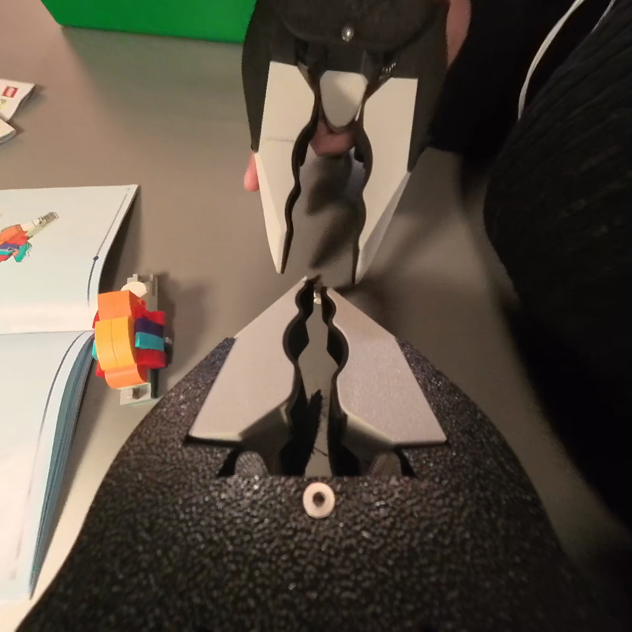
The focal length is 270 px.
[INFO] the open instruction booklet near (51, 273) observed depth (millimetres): 166
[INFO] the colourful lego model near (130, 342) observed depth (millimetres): 137
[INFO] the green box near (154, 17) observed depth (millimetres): 281
